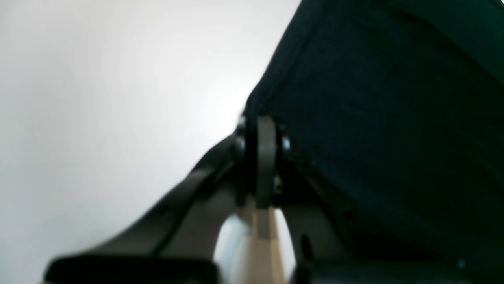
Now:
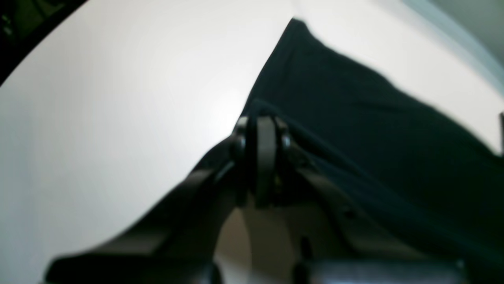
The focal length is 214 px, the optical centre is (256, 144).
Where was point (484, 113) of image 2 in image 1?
out of view
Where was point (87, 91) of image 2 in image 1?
out of view
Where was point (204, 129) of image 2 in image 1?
[120, 83]
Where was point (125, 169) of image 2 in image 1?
out of view
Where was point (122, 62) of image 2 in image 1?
out of view
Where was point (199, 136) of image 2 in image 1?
[105, 99]
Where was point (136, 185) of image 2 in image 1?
out of view
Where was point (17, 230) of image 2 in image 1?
out of view
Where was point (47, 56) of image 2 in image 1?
out of view
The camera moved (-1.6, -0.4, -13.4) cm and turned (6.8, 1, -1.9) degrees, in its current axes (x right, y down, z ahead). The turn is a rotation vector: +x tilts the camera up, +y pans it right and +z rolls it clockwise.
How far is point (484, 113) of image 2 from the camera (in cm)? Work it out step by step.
Same point in image 1: out of view, so can't triangulate
Depth by eye ≈ 38.2 cm
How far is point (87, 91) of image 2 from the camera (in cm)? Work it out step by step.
Same point in image 1: out of view, so can't triangulate
Depth by eye ≈ 23.8 cm
